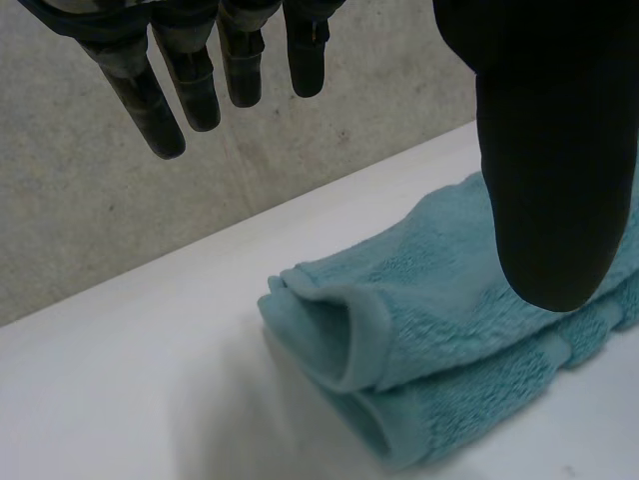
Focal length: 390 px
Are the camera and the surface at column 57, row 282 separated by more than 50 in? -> no
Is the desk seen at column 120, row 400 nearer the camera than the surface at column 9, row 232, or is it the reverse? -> desk seen at column 120, row 400
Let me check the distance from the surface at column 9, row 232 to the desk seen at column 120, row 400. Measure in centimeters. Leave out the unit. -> 38.1
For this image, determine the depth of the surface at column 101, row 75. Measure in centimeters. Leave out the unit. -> 56.0
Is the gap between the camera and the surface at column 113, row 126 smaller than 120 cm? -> yes
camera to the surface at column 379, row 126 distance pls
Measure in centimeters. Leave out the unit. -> 78.4
